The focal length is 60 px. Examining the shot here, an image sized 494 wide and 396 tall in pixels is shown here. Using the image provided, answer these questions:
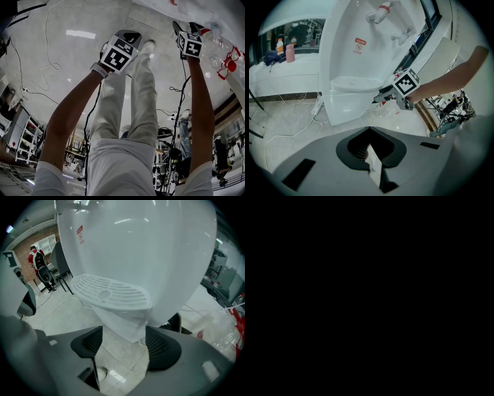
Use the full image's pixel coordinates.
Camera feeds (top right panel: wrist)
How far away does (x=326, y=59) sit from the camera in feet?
0.319

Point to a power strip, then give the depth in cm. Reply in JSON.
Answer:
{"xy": [317, 108], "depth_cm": 41.3}

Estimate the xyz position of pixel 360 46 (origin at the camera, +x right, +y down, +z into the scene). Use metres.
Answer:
(-0.030, -0.150, 0.135)

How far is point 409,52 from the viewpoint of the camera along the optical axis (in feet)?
3.128

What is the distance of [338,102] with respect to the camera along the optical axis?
0.229 meters

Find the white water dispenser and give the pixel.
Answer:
[363, 50]

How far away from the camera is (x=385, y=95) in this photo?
245mm

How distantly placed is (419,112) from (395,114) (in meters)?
1.620

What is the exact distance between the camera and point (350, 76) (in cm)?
20.0

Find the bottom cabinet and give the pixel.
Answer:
(344, 108)

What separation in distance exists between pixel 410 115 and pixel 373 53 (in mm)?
1461

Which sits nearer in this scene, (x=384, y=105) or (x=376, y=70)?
(x=376, y=70)

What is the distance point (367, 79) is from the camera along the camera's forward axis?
9.61 inches

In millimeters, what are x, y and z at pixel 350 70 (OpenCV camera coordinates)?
(-70, -96, 180)

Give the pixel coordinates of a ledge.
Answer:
(290, 73)

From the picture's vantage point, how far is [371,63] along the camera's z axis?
19.8 centimetres

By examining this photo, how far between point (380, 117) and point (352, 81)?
2.113 feet

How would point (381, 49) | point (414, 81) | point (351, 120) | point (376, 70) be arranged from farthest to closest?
point (351, 120) → point (376, 70) → point (381, 49) → point (414, 81)

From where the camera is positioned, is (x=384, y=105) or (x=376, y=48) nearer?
(x=376, y=48)

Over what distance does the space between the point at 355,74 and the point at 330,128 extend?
0.492m

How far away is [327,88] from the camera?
15.7 centimetres
